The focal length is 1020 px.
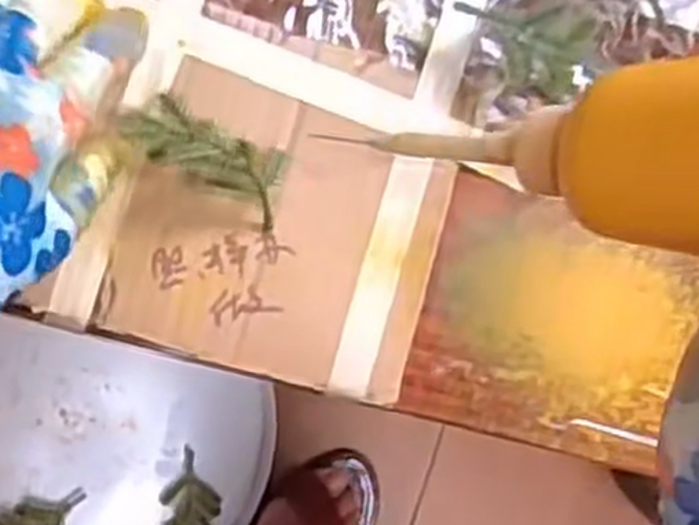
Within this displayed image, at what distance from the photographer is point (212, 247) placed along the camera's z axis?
17.63 inches

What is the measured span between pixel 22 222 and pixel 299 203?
146 mm

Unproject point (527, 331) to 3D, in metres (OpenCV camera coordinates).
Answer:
(0.081, 0.034, 0.494)

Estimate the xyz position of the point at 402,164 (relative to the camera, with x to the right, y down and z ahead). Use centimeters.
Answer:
(2.1, -4.2, 47.8)

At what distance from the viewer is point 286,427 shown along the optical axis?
793 millimetres

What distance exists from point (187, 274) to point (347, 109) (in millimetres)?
104

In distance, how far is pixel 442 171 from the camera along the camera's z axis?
485 mm

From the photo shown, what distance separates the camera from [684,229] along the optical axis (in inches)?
12.57

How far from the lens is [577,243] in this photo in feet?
1.67

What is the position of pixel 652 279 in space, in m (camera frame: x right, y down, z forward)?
(0.142, 0.010, 0.515)

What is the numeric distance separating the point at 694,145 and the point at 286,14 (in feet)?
0.73

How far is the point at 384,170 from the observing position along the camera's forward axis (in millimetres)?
476

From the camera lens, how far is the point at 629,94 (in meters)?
0.32

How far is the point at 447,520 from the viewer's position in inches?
32.46

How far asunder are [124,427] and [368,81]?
1.258 ft

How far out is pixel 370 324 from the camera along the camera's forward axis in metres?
0.47
